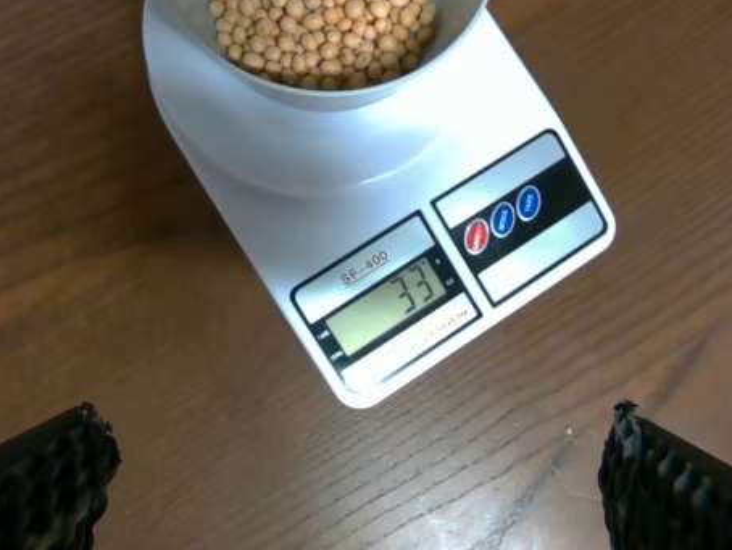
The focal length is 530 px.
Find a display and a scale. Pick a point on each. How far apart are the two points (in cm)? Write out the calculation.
Display: pixel (399, 299), depth ≈ 22.6 cm
Scale: pixel (413, 208), depth ≈ 22.8 cm
Gap across the image ≈ 4.0 cm
Depth gap = 22.8 − 22.6 = 0.2 cm
Total distance = √(gap across the image² + depth gap²) = √(4.0² + 0.2²) = 4.0 cm
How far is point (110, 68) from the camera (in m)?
0.25
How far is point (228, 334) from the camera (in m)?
0.24
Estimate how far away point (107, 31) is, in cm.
24.8
